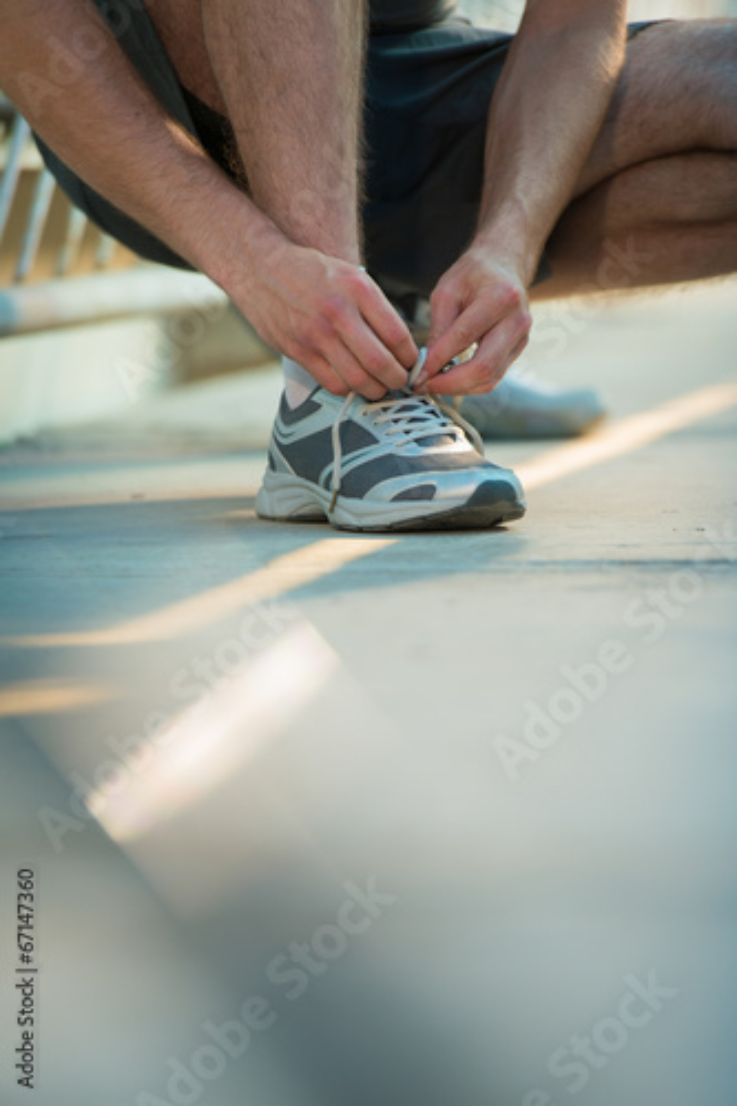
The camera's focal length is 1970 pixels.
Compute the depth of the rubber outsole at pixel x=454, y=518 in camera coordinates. 1.9 m
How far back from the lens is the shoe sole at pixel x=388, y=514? 1.9 m
